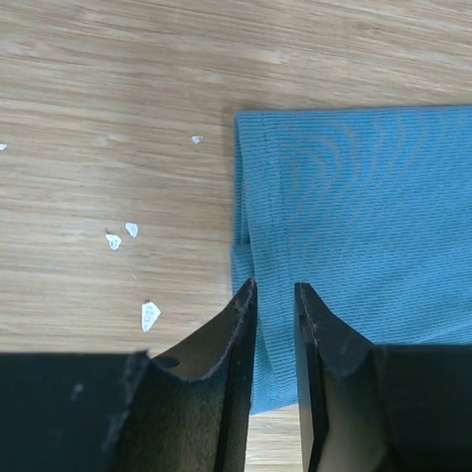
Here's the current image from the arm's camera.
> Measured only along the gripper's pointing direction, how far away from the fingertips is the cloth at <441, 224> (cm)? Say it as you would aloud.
Five centimetres.
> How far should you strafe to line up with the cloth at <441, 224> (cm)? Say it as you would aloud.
Right: eight centimetres.
